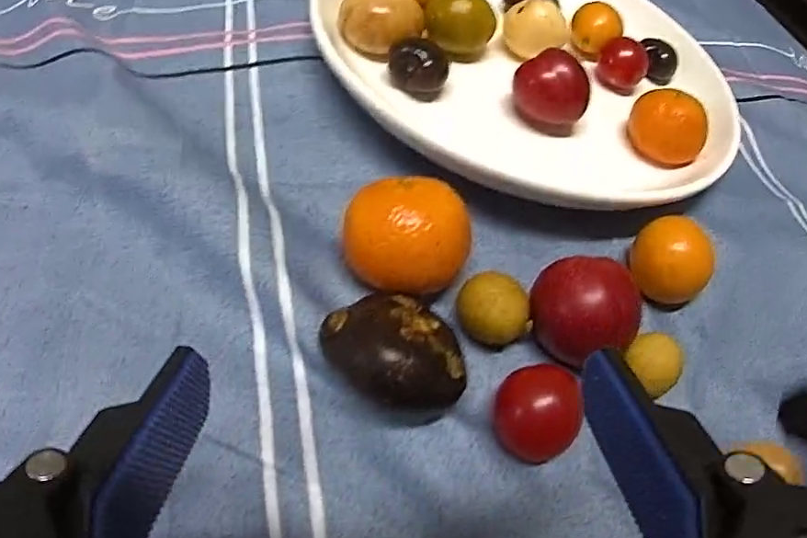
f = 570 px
- the white plate distance from viewpoint: 10.8 inches
- the red tomato at column 539, row 403 depth value: 6.4 inches
- depth to the orange at column 405, row 228: 7.4 inches
- the orange at column 405, row 228 width: 1.7 inches
